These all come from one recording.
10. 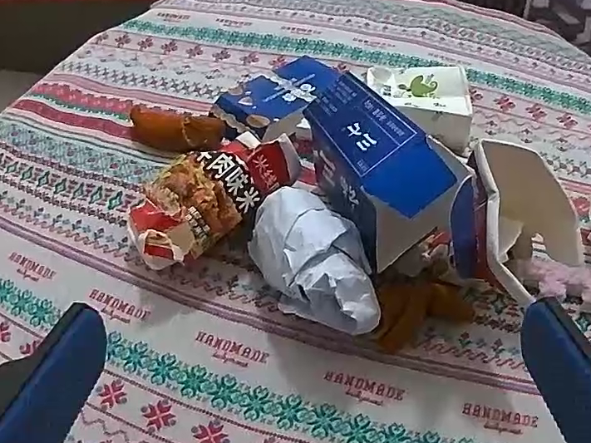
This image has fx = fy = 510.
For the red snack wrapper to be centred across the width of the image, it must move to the right.
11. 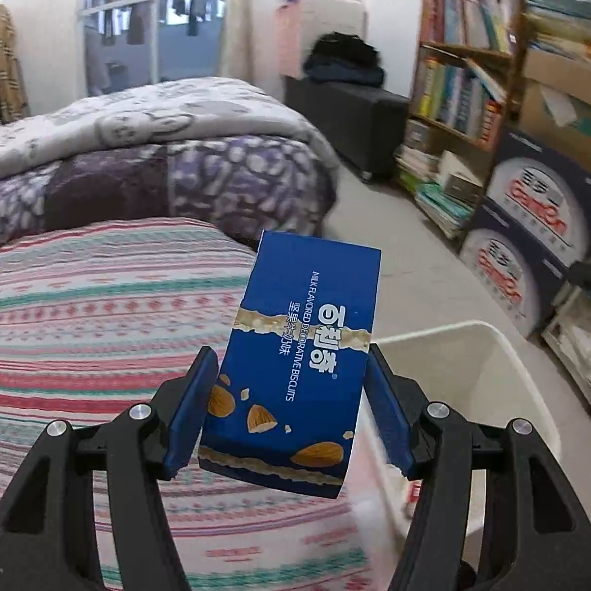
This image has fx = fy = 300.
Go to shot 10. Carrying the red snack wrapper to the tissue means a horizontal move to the right in the frame.
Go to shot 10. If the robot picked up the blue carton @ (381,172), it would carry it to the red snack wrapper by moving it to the left in the frame.
